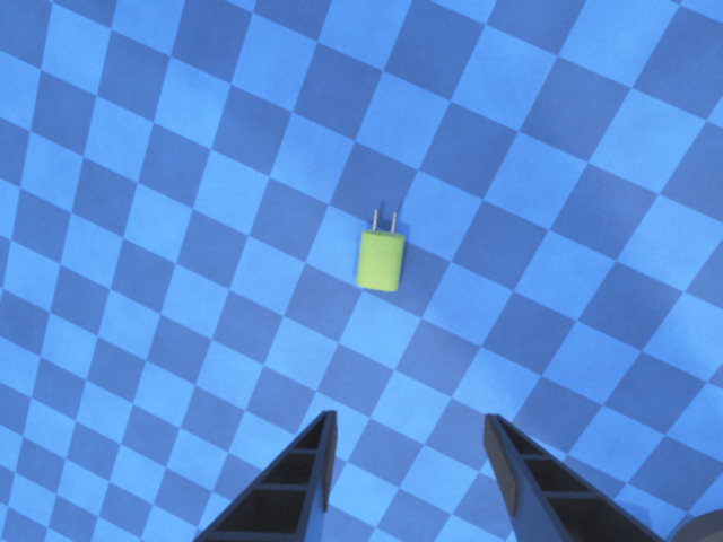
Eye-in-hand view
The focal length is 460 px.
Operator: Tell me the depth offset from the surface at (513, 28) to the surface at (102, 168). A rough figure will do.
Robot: Around 74 millimetres
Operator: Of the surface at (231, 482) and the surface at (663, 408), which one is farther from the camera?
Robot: The surface at (231, 482)
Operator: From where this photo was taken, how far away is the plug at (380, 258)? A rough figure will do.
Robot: Around 314 millimetres
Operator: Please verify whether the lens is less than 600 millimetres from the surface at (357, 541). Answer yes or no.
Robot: Yes
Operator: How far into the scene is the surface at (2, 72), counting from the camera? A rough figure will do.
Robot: Around 347 millimetres
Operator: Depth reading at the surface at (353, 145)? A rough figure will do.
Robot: Around 313 millimetres
